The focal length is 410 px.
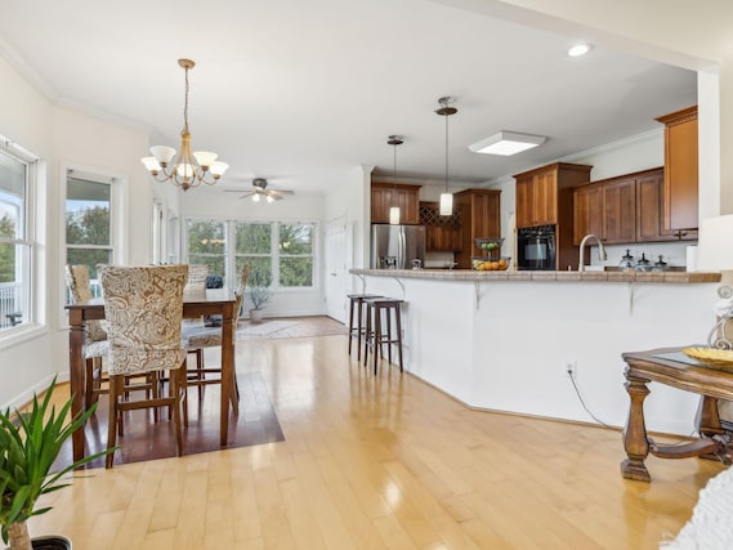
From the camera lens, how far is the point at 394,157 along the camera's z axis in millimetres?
5917

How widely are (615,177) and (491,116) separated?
197 cm

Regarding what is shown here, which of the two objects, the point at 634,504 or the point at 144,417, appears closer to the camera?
the point at 634,504

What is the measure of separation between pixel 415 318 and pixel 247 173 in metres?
4.32

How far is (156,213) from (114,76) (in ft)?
7.91

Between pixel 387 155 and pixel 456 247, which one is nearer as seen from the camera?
pixel 387 155

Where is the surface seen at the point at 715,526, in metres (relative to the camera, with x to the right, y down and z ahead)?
(0.79, 0.57, 0.91)

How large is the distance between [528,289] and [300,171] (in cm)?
479

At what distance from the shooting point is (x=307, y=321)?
798 centimetres

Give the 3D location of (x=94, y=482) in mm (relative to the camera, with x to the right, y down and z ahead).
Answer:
(-1413, 1078, 2126)

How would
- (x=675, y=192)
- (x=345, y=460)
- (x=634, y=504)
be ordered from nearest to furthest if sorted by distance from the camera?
(x=634, y=504)
(x=345, y=460)
(x=675, y=192)

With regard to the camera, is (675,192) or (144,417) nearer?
(144,417)

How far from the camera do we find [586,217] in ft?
17.4

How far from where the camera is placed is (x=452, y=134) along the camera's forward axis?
4891mm

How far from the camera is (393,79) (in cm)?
341

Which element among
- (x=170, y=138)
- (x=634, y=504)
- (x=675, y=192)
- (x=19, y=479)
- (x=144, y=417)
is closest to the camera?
(x=19, y=479)

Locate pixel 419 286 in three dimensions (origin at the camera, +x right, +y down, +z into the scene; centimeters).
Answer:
(54, 12, 413)

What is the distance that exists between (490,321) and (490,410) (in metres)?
0.68

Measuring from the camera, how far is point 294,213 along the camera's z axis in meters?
8.65

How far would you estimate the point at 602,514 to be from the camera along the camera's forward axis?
5.97 feet

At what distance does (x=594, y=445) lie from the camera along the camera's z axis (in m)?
2.53

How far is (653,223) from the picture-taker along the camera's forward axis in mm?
4483

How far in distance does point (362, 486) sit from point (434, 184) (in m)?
6.15
